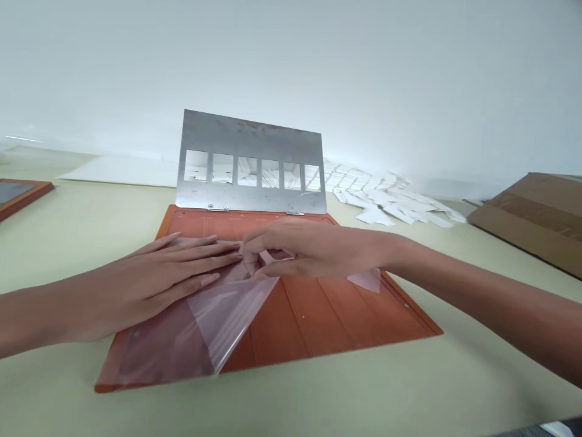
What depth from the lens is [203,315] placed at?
0.159 metres

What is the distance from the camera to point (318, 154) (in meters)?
0.420

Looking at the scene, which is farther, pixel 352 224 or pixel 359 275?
pixel 352 224

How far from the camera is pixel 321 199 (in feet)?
1.338

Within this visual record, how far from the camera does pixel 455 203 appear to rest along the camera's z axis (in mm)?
856

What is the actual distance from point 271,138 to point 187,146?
0.163 m

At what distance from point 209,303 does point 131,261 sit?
0.088 meters

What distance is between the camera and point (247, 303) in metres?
0.179

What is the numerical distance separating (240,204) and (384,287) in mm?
262

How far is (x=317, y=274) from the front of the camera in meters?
0.164

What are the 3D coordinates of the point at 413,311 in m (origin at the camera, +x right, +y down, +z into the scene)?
(0.136, 0.141, 0.249)

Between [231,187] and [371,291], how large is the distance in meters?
0.289

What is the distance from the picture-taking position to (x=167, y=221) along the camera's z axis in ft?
0.833

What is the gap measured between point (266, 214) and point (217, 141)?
197 mm

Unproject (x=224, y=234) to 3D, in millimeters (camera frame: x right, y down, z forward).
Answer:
(-97, 31, 266)

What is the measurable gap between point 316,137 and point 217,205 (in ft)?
0.960

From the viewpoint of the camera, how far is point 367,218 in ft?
1.566

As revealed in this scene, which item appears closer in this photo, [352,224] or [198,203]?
[198,203]

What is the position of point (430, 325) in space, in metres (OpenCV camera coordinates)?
(0.147, 0.153, 0.237)

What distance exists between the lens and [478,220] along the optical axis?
0.607 meters
